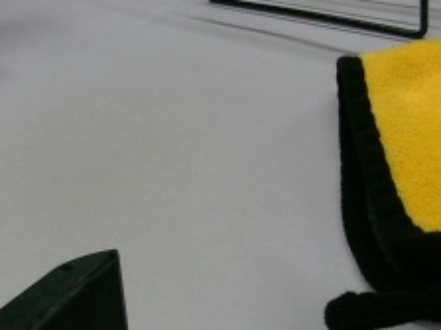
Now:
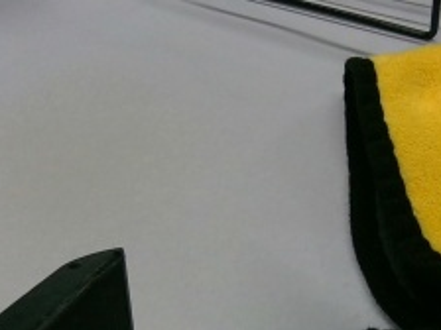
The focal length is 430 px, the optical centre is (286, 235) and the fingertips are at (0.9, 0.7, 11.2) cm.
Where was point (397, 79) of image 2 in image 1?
[384, 73]
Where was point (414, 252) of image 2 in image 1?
[397, 228]
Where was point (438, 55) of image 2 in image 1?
[423, 50]
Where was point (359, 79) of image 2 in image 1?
[348, 75]
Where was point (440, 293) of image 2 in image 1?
[421, 266]
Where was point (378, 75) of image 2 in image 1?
[366, 71]
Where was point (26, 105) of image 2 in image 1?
[47, 119]
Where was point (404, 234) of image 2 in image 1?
[389, 213]
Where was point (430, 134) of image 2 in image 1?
[415, 122]
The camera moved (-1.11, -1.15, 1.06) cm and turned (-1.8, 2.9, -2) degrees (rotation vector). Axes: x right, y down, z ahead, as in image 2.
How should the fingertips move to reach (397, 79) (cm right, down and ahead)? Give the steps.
In image 1: (384, 73)
Lens distortion: small
With the camera's turn undone = (384, 73) rotated by (1.8, -2.9, 2) degrees = (368, 62)
Parallax in x = 368 - 397 = -29 px
Pixels from centre = 368 - 286 = 82 px
Depth = (focal length * move right - pixels from centre * move ahead) / parallax = (430 * (-1.11) - 82 * 1.06) / (-29) = (-477.3 - 86.92) / (-29) = -564.22 / (-29) = 19.5 cm
Right of the camera = (x - centre x) * depth / focal length = (397 - 286) * 19.5 / 430 = 5.0 cm
Down from the camera = (y - centre y) * depth / focal length = (79 - 235) * 19.5 / 430 = -7.1 cm
Offset = (right, down, depth) - fingertips = (5.0, -7.1, 19.5) - (0.9, 0.7, 11.2) = (4.1, -7.8, 8.3) cm
If I closed now, would that point be between the fingertips? no
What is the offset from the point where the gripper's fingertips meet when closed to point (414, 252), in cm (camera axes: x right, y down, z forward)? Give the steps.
In image 1: (397, 228)
Lens distortion: small
With the camera's turn undone = (397, 228) rotated by (1.8, -2.9, 2) degrees = (375, 218)
Parallax in x = 375 - 414 = -39 px
Pixels from centre = 375 - 286 = 89 px
Depth = (focal length * move right - pixels from centre * move ahead) / parallax = (430 * (-1.11) - 89 * 1.06) / (-39) = (-477.3 - 94.34) / (-39) = -571.64 / (-39) = 14.7 cm
Right of the camera = (x - centre x) * depth / focal length = (414 - 286) * 14.7 / 430 = 4.4 cm
Down from the camera = (y - centre y) * depth / focal length = (252 - 235) * 14.7 / 430 = 0.6 cm
Offset = (right, down, depth) - fingertips = (4.4, 0.6, 14.7) - (0.9, 0.7, 11.2) = (3.5, -0.1, 3.5) cm
If I closed now, would that point be between the fingertips? no
